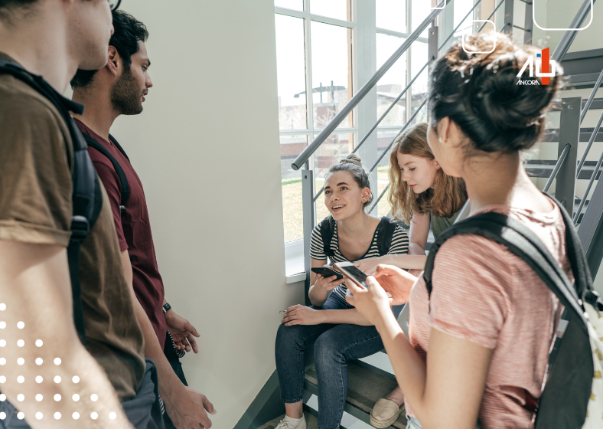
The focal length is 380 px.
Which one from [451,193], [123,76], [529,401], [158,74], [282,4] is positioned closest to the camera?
[529,401]

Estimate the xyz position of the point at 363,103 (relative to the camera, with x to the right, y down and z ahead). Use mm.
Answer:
(410, -732, 2508)

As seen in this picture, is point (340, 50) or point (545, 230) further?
point (340, 50)

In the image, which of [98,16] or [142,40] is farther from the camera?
[142,40]

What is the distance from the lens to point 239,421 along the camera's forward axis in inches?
71.1

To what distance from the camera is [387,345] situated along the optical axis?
27.1 inches

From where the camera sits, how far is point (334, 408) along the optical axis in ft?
5.13

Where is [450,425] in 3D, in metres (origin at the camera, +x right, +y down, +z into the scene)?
(0.22, 0.31, 0.56)

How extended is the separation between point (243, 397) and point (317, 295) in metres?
0.61

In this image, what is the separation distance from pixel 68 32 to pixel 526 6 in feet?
12.7

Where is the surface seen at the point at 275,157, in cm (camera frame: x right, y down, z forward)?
(-13, -27, 181)

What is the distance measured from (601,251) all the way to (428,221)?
684 millimetres

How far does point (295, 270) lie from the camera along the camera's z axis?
205cm

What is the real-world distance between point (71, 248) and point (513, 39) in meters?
0.77

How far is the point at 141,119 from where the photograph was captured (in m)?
1.40

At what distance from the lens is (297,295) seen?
198 centimetres

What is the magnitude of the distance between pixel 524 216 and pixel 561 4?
12.6 feet

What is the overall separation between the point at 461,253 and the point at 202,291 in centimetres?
130

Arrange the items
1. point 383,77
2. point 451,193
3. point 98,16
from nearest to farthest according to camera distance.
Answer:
point 98,16 → point 451,193 → point 383,77

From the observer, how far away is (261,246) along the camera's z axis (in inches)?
71.1

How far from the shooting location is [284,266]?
1.91 m

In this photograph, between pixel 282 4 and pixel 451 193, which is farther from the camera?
pixel 282 4

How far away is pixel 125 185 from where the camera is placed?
89 cm
